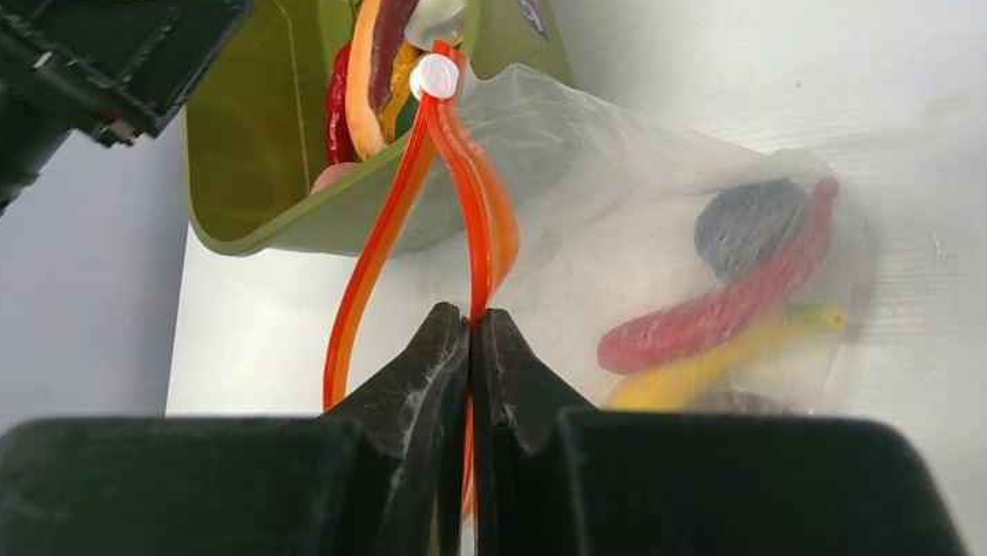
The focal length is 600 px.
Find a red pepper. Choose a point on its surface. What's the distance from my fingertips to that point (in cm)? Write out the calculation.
Where the fingertips would meet: pixel (470, 319), depth ~ 14.9 cm
Red pepper: pixel (693, 325), depth ~ 35.8 cm
Ahead = object depth - fingertip depth = 35.8 - 14.9 = 20.9 cm
Right of the fingertips ~ 13.1 cm
Down from the fingertips ~ 3.0 cm
Total distance = sqrt(ahead**2 + right**2 + down**2) = sqrt(20.9**2 + 13.1**2 + 3.0**2) = 24.8 cm
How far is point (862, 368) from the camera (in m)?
0.315
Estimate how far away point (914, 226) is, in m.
0.312
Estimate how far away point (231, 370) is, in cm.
65.0
